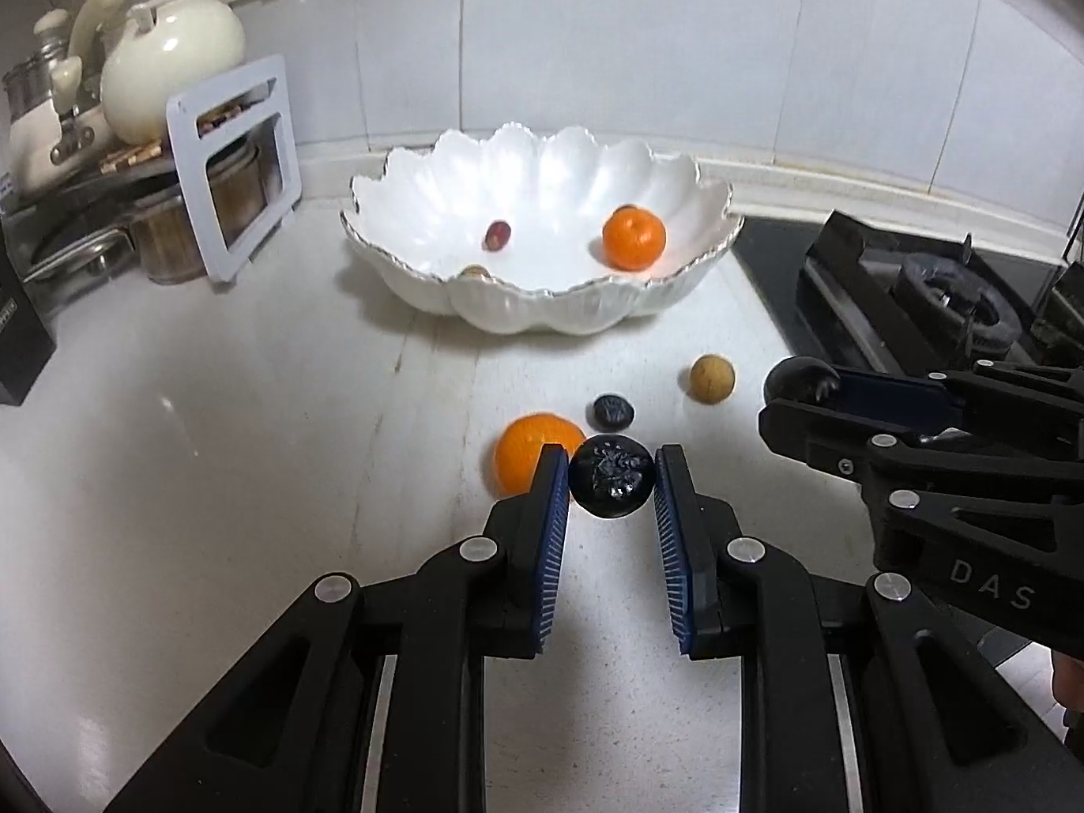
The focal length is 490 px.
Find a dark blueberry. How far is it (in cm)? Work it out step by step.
Location: (613, 478)
Endpoints: (611, 435), (611, 519)
Span in the image = 519 - 435 = 84 px
Real span: about 2.2 cm
Depth = focal length * real span / span in the image = 490 * 2.2 / 84 = 12.8 cm
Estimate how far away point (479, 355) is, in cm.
29.0
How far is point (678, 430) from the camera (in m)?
0.26
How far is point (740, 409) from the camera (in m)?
0.28
